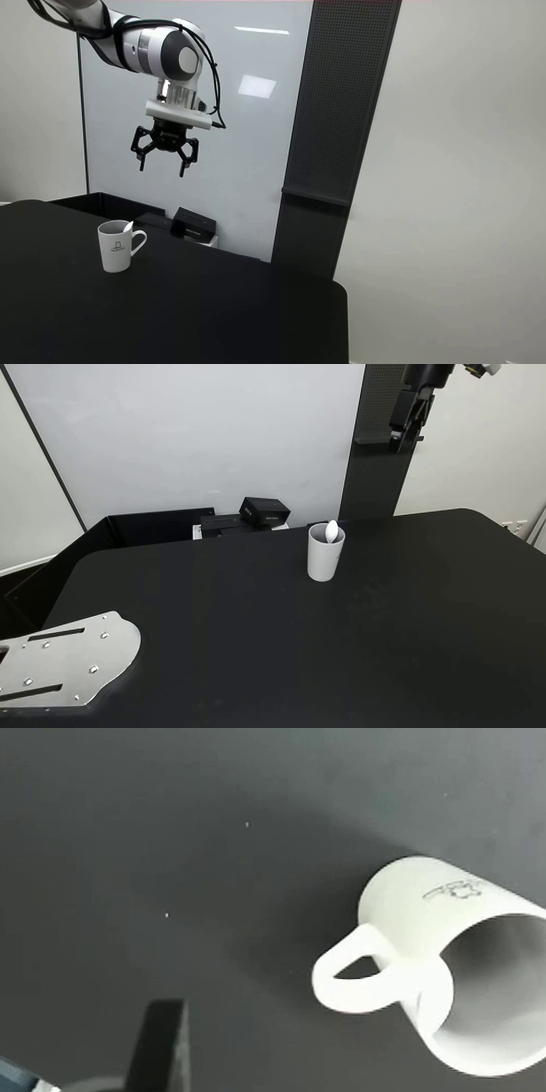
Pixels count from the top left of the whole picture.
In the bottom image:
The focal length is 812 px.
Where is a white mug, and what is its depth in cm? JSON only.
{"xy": [503, 974], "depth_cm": 44.6}
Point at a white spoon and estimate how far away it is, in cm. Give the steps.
Position in the image: (439, 992)
Edge pixels: (427, 1035), (442, 960)
Apparent size = √((442 − 427)² + (1035 − 960)²) = 76 px
True size ≈ 3.5 cm
Distance from the camera = focal length × true size ÷ apparent size = 812 × 3.5 ÷ 76 = 37.4 cm
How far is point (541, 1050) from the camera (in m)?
0.386
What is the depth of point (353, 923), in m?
0.488
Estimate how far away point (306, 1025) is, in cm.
50.6
